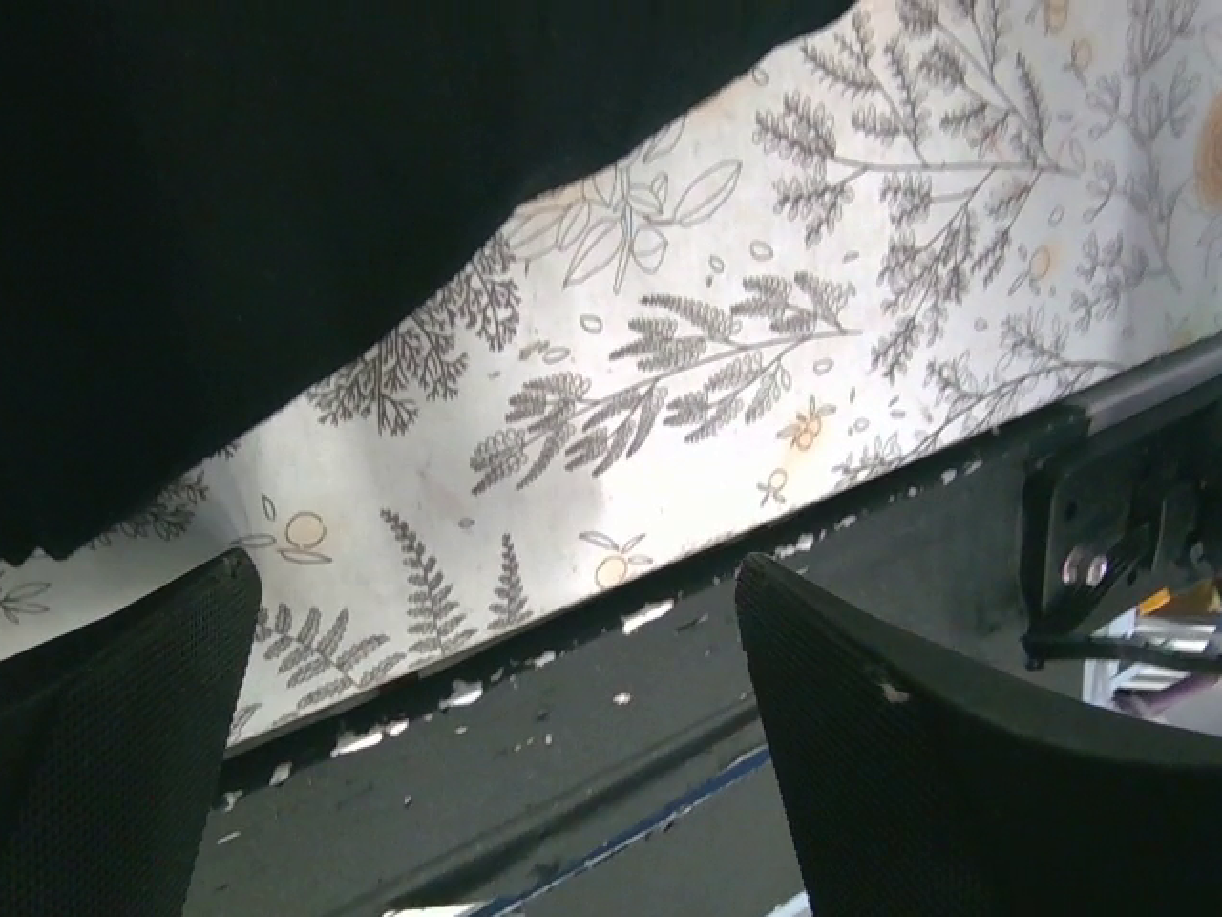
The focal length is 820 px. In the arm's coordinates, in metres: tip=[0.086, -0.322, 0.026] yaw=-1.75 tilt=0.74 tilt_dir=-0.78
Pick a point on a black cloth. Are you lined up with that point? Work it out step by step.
Black cloth: pixel (75, 214)
Spot straight below the gripper: (447, 530)
Offset right in the image ~ -0.061 m
Offset up in the image ~ 0.061 m
Image right, in the arm's axes = (cos(yaw), sin(yaw)) = (cos(-1.75), sin(-1.75)) = (-0.178, -0.984)
Image up, in the arm's axes = (-sin(yaw), cos(yaw)) = (0.984, -0.178)
Move = offset right * image right + offset up * image up = -0.061 * (-0.178, -0.984) + 0.061 * (0.984, -0.178) = (0.071, 0.049) m
Target = tip + move = (0.086, -0.322) + (0.071, 0.049) = (0.157, -0.273) m
Distance to move = sqrt(0.071**2 + 0.049**2) = 0.086 m
Lined up (within 0.02 m)? 0.086 >= 0.02, so no
